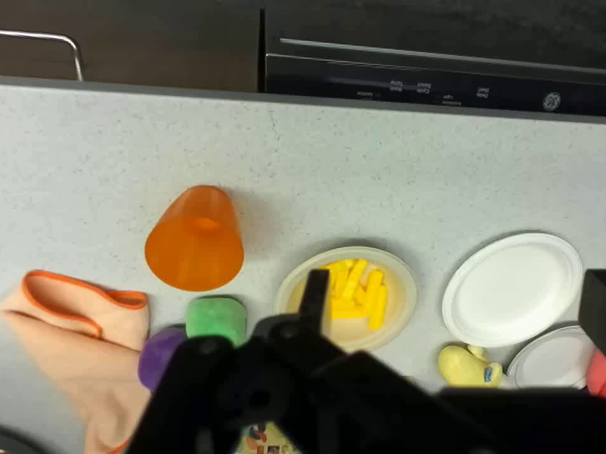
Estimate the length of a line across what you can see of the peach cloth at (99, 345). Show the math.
Physical size ≈ 11.8 cm
Endpoints: (48, 377), (149, 315)
Size in pixels = sqrt((149 - 48)^2 + (377 - 315)^2) = 119 px
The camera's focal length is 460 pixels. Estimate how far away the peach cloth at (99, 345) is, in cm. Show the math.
Distance = focal length * physical size / size in pixels = 460 * 11.8 / 119 = 45.6 cm
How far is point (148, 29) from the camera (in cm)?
103.3
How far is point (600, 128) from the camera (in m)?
0.479
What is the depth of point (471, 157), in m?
0.471
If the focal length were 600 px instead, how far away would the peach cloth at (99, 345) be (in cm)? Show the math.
Distance = focal length * physical size / size in pixels = 600 * 11.8 / 119 = 59.5 cm
